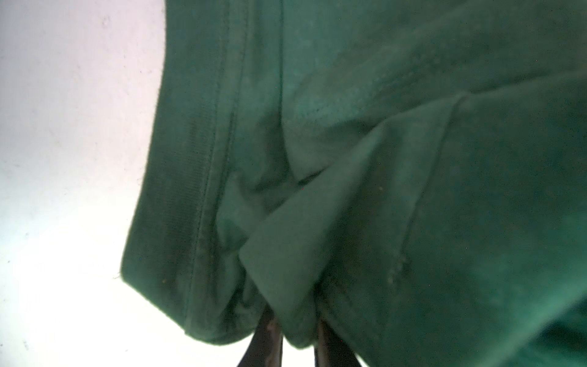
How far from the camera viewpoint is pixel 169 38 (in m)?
0.09

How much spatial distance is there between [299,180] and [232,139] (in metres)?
0.03

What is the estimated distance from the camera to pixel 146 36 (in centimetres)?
8.6

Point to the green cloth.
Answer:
(382, 159)

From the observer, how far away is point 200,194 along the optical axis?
8.8 centimetres

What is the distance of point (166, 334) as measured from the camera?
0.10 meters

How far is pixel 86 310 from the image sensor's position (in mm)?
103

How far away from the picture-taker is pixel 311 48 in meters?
0.07

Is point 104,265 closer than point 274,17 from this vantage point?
No

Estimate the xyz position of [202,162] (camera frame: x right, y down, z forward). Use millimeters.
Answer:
(-39, -7, 86)

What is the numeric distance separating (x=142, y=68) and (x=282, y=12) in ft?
0.21

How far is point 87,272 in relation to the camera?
0.330 feet

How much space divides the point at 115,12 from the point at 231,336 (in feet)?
0.47

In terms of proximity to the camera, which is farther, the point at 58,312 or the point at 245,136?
the point at 58,312

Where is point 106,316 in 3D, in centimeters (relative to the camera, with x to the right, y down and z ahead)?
(-9.6, 6.4, 10.4)

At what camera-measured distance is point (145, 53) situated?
0.285 feet

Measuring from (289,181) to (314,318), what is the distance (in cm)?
4.9
